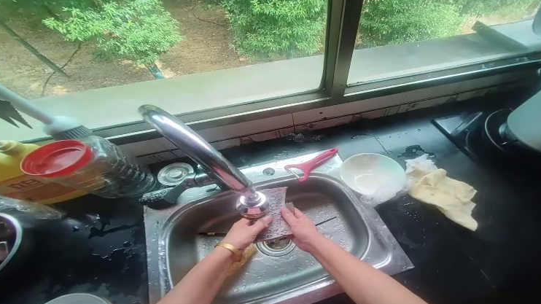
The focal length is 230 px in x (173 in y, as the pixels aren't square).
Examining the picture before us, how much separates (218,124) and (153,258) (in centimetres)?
41.5

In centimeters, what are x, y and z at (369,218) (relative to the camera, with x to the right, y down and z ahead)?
(22.4, 19.9, 47.4)

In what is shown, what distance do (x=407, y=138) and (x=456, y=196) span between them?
25.1cm

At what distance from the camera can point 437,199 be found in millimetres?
451

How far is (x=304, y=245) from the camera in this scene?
394mm

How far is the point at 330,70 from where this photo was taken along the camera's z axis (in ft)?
1.658

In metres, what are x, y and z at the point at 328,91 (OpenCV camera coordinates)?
(0.143, -0.191, 0.563)

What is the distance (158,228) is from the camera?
1.814ft

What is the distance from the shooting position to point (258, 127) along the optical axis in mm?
632

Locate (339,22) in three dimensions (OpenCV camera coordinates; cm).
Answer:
(12.0, -28.9, 41.0)

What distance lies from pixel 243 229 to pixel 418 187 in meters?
0.414

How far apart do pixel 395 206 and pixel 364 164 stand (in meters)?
0.151

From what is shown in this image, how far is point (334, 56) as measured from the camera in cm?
47.2

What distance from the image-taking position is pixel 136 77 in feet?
22.886

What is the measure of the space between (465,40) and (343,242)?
3.064 ft

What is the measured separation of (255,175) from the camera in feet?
1.974

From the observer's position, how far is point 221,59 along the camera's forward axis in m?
7.208
